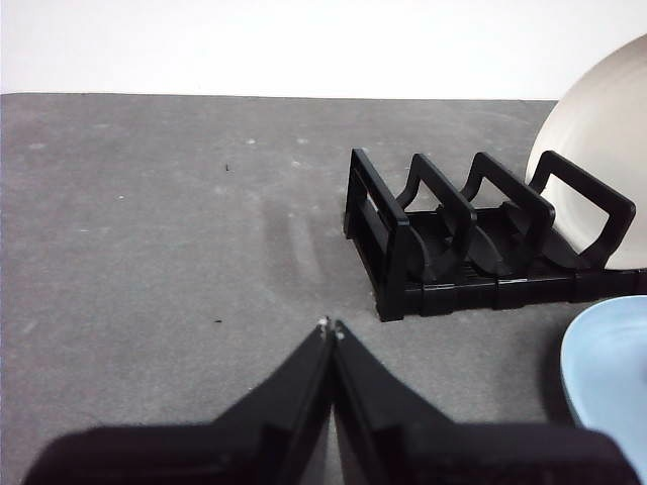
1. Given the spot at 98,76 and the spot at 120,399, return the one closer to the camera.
It's the spot at 120,399.
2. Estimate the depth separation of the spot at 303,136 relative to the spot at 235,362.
32.1 cm behind.
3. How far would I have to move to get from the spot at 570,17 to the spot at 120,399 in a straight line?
Around 84.5 cm.
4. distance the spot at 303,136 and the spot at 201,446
Just about 56.3 cm.
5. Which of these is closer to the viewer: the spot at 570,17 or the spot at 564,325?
The spot at 564,325 is closer.
